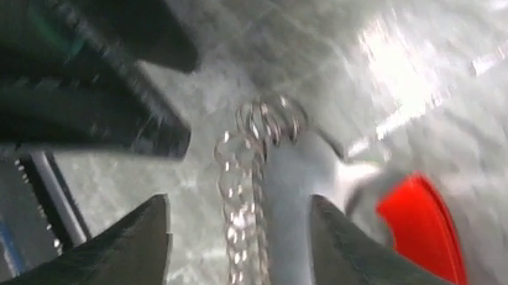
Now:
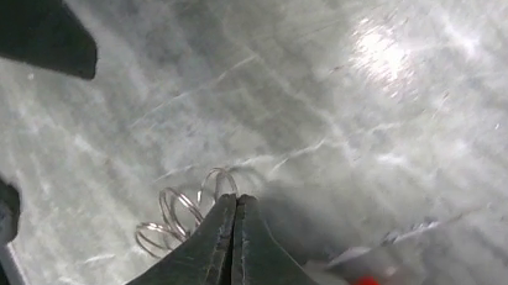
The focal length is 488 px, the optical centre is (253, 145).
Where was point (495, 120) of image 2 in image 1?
[450, 21]
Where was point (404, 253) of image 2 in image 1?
[396, 140]
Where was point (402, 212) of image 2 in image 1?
[391, 107]
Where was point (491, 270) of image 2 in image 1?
[459, 140]
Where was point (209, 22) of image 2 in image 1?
out of view
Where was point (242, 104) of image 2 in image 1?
[265, 44]
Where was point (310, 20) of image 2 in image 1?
out of view
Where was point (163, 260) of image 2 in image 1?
on the gripper
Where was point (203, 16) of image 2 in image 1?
out of view
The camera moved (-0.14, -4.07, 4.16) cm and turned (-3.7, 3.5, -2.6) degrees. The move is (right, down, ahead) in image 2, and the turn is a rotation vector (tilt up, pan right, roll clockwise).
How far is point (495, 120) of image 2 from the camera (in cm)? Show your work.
Match in image 1: (450, 21)
Lens distortion: small
Without the rotation = (450, 21) rotated by (3.7, -3.5, 2.6) degrees = (425, -1)
Parallax in y = -1 - 120 = -121 px
Pixels from centre = -1 - 145 = -146 px
Depth = (focal length * move down - pixels from centre * move ahead) / parallax = (488 * (-4.07) - (-146) * 4.16) / (-121) = (-1986.16 - (-607.36)) / (-121) = -1378.8 / (-121) = 11.4 cm
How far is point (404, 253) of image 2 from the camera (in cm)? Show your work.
Match in image 1: (396, 140)
Lens distortion: small
Without the rotation = (396, 140) rotated by (3.7, -3.5, 2.6) degrees = (365, 114)
Parallax in y = 114 - 253 = -139 px
Pixels from centre = 114 - 145 = -31 px
Depth = (focal length * move down - pixels from centre * move ahead) / parallax = (488 * (-4.07) - (-31) * 4.16) / (-139) = (-1986.16 - (-128.96)) / (-139) = -1857.2 / (-139) = 13.4 cm
